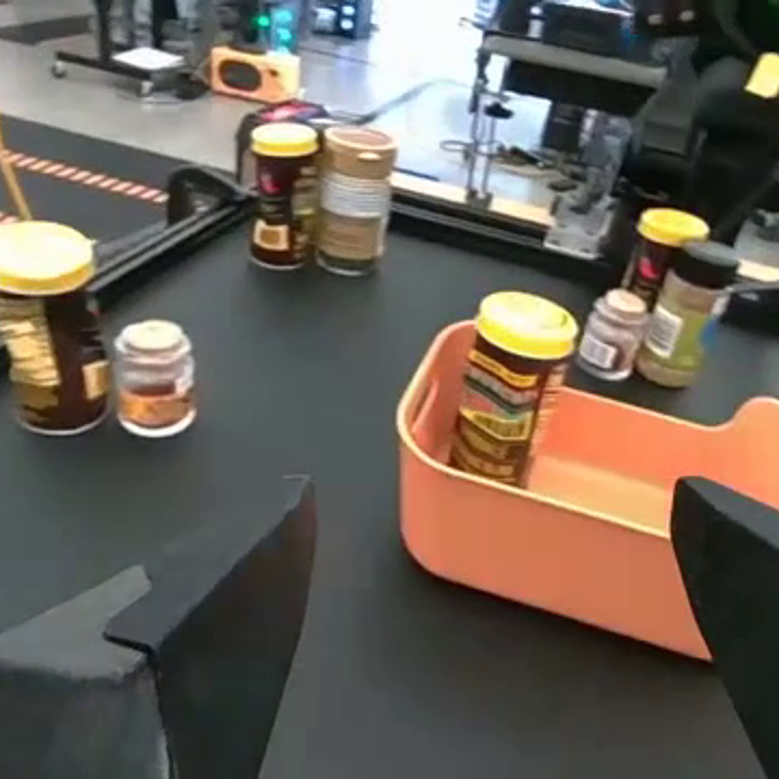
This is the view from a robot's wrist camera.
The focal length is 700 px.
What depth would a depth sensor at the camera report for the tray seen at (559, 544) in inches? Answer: The tray sits about 11.6 inches away.
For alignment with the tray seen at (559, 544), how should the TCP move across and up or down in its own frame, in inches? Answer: To center the tray seen at (559, 544) on the tool axis, the gripper moves 1.8 inches right and 4.1 inches down.
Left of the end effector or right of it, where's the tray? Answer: Looks like right.
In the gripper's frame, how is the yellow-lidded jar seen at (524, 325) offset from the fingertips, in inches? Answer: The gripper should go 1.4 inches right, 1.1 inches down and 9.2 inches forward.
